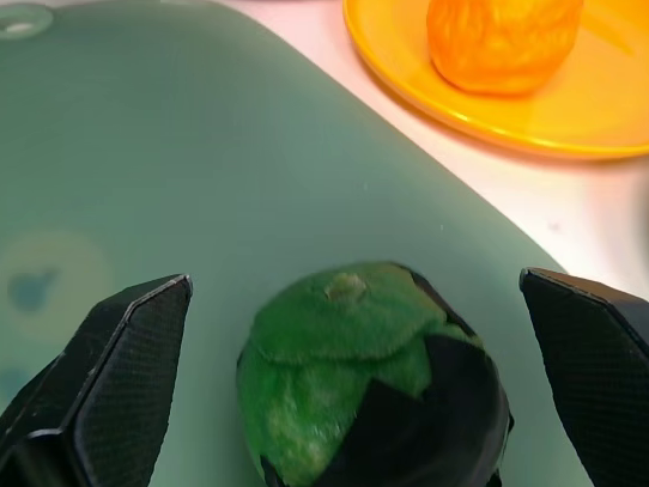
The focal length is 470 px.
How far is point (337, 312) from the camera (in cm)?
10.1
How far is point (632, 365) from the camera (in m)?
0.067
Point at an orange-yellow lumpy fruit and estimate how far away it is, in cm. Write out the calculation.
Position in the image: (503, 23)
Edge pixels: (428, 30), (577, 30)
Span in pixels = 577 - 428 = 149 px
Actual span ≈ 7.0 cm
Distance from the camera = focal length · actual span / span in pixels = 470 · 7.0 / 149 = 22.1 cm
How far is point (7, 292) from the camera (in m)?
0.155
